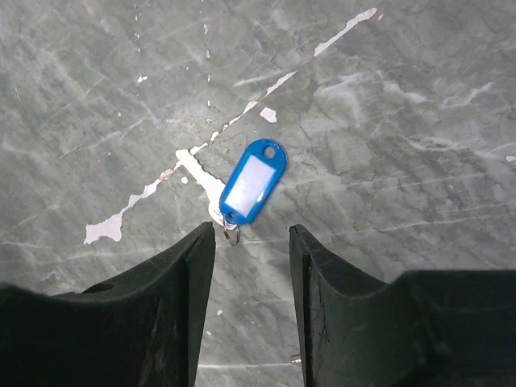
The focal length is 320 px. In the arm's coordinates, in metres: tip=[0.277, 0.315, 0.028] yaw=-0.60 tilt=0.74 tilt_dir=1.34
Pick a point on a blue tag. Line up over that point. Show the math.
Blue tag: pixel (259, 171)
Where the gripper would land: (269, 216)
Offset right in the image ≈ -0.004 m
Offset up in the image ≈ 0.024 m
Image right, in the arm's axes = (cos(yaw), sin(yaw)) = (cos(-0.60), sin(-0.60)) = (0.825, -0.565)
Image up, in the arm's axes = (-sin(yaw), cos(yaw)) = (0.565, 0.825)
Move = offset right × image right + offset up × image up = -0.004 × (0.825, -0.565) + 0.024 × (0.565, 0.825) = (0.010, 0.022) m
Goal = tip + move = (0.277, 0.315) + (0.010, 0.022) = (0.287, 0.337) m
Length of the move = √(0.010² + 0.022²) = 0.024 m
Lined up before moving (within 0.02 m)? 0.024 ≥ 0.02, so no
